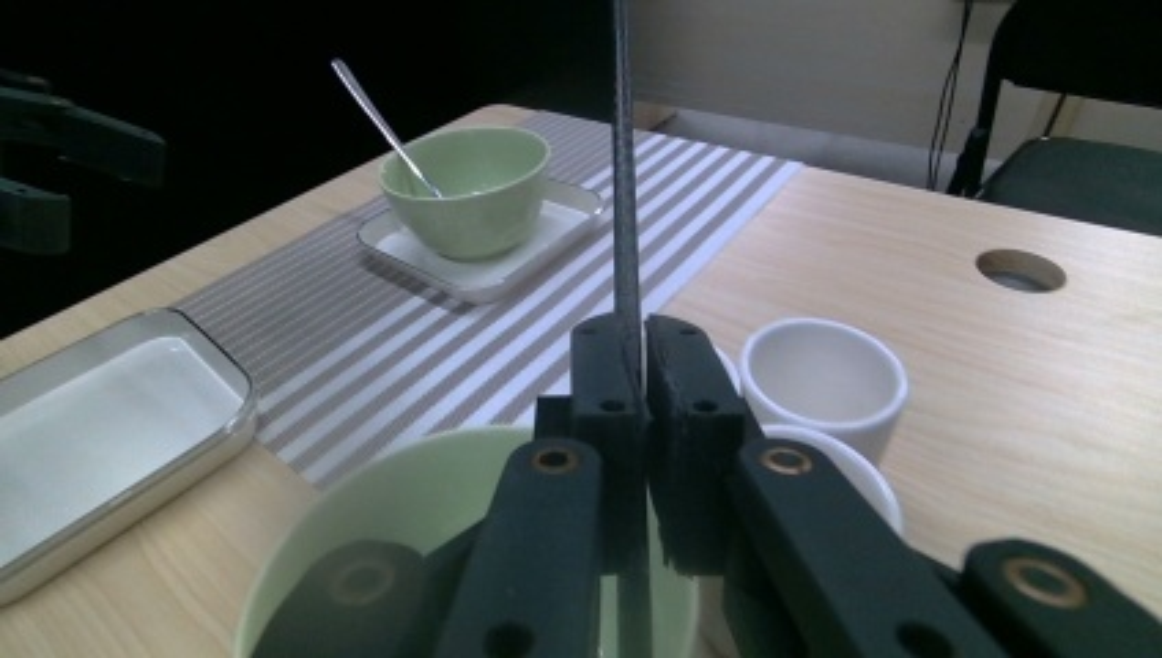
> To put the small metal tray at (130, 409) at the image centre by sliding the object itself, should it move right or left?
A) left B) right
B
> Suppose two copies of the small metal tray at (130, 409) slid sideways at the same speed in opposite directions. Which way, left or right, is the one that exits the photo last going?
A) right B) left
A
